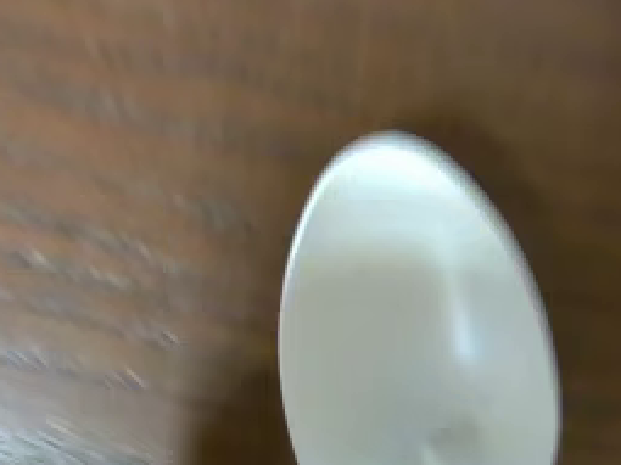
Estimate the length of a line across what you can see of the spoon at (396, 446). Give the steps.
Real size ~ 3.8 cm
Edge pixels: (295, 446), (556, 446)
Apparent size = 556 - 295 = 261 px
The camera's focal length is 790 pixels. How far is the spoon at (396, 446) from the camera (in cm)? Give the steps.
Depth = focal length * real size / apparent size = 790 * 3.8 / 261 = 11.5 cm
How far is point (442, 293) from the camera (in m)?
0.113
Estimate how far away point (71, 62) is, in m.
0.114
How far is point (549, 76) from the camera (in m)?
0.117
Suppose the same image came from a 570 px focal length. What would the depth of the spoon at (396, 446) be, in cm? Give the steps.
Depth = focal length * real size / apparent size = 570 * 3.8 / 261 = 8.3 cm
